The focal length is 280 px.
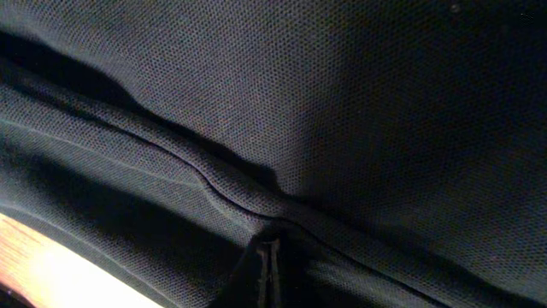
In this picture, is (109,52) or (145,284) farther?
(145,284)

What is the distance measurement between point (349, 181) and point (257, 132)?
2.9 centimetres

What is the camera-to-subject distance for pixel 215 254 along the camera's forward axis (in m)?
0.107

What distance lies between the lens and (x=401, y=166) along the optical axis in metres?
0.069

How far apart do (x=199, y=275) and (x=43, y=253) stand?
0.137 metres

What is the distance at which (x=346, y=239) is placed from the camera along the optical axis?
8.3 cm

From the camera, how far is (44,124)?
0.335 ft

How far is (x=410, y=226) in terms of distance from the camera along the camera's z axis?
0.248 ft

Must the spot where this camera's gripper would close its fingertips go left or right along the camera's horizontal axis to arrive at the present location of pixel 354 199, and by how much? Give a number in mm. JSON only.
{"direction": "right", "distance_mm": 24}

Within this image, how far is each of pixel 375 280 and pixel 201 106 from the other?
0.243ft

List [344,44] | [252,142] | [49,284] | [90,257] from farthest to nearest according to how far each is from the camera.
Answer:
[49,284] → [90,257] → [252,142] → [344,44]

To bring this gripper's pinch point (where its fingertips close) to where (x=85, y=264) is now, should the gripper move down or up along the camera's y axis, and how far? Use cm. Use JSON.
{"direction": "down", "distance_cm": 3.2}

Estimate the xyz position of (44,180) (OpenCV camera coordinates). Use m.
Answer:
(-0.102, 0.013, 0.124)

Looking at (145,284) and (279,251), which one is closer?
(279,251)

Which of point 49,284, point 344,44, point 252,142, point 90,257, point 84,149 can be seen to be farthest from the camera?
point 49,284

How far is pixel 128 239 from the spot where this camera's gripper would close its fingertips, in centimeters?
6.2

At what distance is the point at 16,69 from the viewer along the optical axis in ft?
0.336

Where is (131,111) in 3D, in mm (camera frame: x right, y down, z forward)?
(-48, -14, 94)

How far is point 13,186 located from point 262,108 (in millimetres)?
133

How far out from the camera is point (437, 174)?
6.6 centimetres

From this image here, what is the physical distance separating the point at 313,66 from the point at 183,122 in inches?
1.78

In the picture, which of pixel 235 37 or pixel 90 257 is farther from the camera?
pixel 90 257

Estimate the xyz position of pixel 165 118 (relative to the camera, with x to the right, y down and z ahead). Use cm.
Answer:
(-3.4, -1.1, 9.0)

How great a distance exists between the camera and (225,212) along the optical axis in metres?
0.094

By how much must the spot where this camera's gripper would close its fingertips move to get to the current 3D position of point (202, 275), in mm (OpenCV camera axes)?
(-26, 13, 12)

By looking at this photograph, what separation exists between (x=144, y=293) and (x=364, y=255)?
106 mm

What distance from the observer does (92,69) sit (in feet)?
0.305
